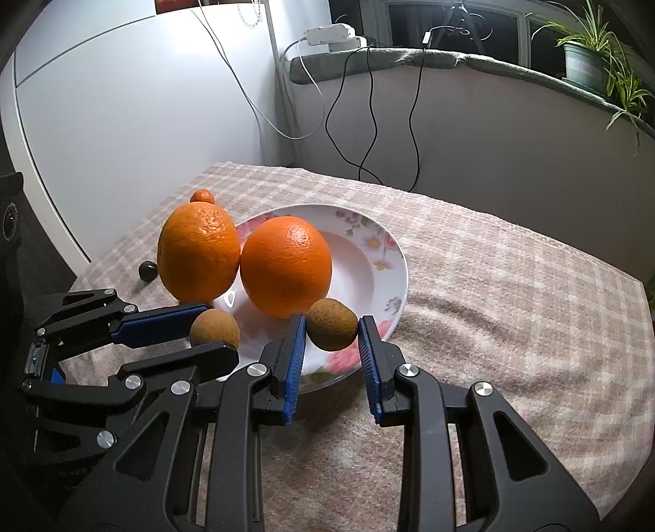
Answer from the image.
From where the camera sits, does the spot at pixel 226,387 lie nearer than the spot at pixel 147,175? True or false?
true
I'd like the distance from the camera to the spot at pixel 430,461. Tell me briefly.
That's 41 millimetres.
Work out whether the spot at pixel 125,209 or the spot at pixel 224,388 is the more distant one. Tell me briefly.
The spot at pixel 125,209 is more distant.
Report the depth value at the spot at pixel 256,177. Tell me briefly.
Roughly 389 millimetres from the viewpoint.
